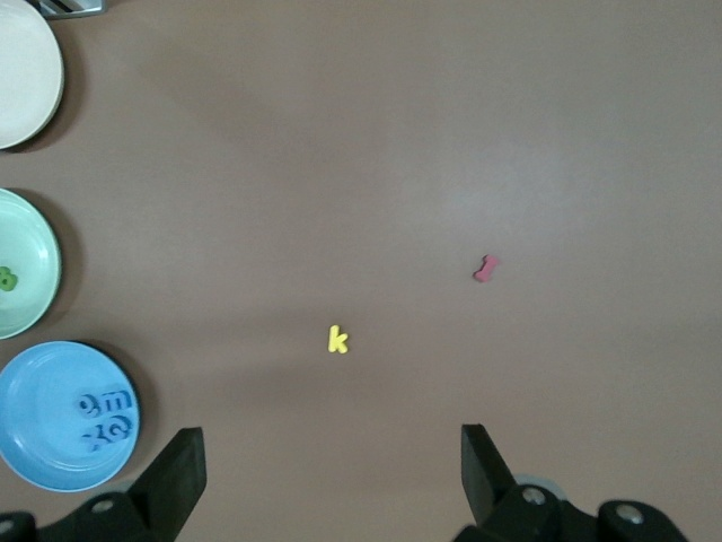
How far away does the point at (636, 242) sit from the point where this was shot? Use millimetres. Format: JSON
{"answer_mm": 528}

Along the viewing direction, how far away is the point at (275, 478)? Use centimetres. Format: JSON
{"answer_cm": 57.6}

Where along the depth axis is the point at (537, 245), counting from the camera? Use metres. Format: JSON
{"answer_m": 0.536}

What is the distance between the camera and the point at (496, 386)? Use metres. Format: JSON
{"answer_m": 0.549}

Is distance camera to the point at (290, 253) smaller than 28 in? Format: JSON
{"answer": true}

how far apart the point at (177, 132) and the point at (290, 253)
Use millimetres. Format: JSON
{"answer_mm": 214}

